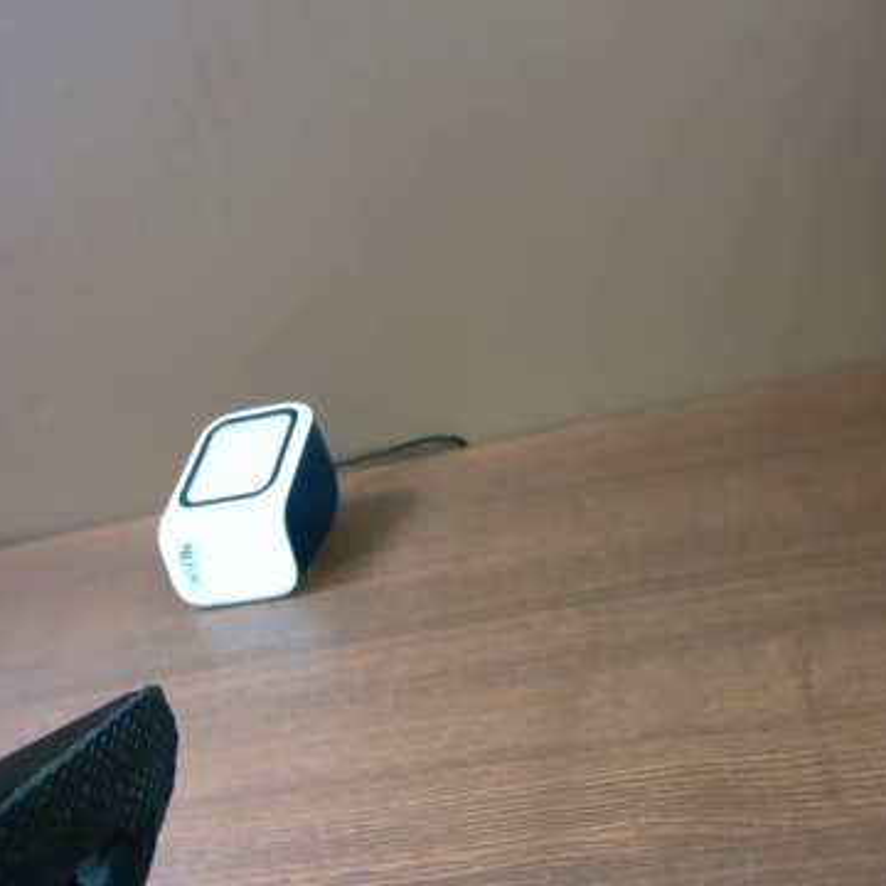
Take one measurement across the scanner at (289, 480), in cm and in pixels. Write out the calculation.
Actual size: about 10.7 cm
Edges: (232, 414), (330, 528)
Size in pixels = sqrt((330 - 232)^2 + (528 - 414)^2) = 150 px
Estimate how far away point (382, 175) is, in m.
0.55
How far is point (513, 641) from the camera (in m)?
0.41
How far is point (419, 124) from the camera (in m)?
0.54
